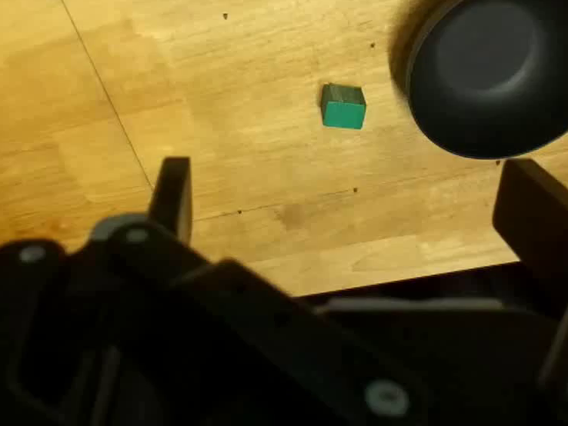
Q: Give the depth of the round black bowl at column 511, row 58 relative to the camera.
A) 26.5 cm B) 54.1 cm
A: B) 54.1 cm
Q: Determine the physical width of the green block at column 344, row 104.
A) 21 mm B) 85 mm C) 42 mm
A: C) 42 mm
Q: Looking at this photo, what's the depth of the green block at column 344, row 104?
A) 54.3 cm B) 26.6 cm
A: A) 54.3 cm
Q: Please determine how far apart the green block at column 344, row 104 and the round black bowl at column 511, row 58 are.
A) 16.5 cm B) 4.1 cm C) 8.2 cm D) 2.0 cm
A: A) 16.5 cm
